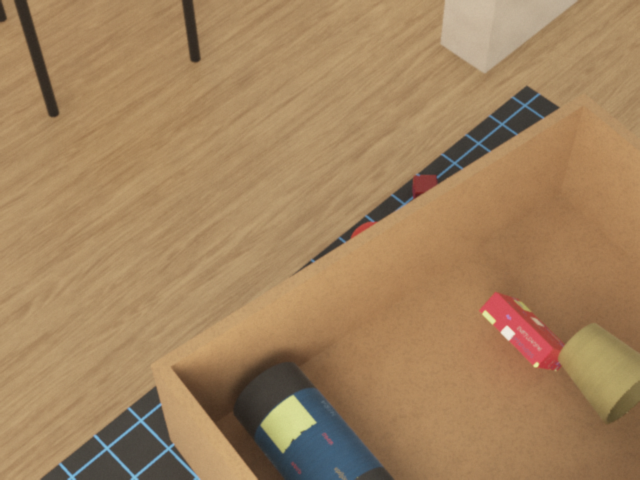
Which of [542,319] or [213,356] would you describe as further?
[542,319]

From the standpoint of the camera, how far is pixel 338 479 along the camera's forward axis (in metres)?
1.128

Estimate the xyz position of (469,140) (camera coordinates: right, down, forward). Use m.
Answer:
(0.200, -0.133, 1.506)

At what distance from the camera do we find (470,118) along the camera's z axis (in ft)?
8.920

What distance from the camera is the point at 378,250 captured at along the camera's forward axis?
4.034 feet

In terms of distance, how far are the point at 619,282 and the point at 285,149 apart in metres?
1.400

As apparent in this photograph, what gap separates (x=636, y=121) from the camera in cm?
270.8

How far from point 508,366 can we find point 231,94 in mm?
1616

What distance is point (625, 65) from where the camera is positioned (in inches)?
110.94

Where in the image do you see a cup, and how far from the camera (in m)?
[603, 371], 1.211 m

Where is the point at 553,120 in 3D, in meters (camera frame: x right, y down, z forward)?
(0.270, -0.138, 1.299)

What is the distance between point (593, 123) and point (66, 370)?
137.6 centimetres

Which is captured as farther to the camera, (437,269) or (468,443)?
(437,269)

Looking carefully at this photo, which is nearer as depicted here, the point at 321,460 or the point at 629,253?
the point at 321,460

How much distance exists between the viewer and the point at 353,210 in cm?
255.9

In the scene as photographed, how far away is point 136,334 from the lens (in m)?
2.372

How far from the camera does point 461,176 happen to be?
1.251 m

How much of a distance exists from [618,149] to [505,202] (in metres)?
0.146
